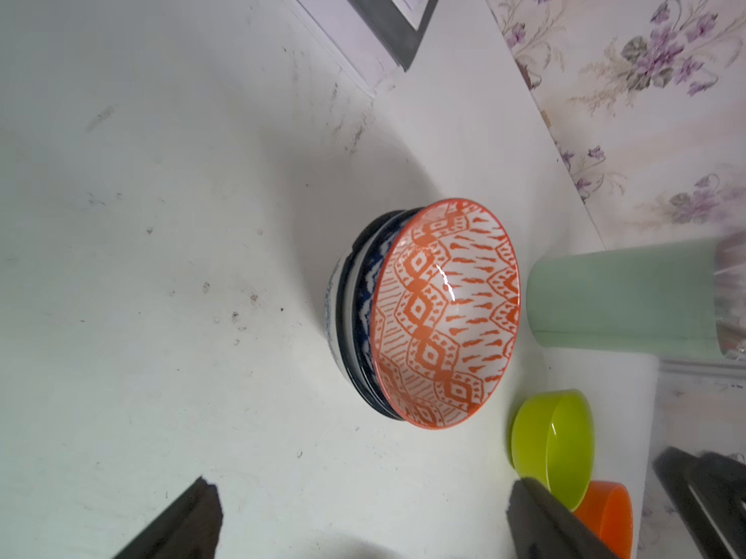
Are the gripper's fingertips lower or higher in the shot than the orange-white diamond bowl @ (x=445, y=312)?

lower

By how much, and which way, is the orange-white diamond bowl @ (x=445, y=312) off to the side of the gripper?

5 cm to the right

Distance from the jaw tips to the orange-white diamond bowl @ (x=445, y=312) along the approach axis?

15 cm

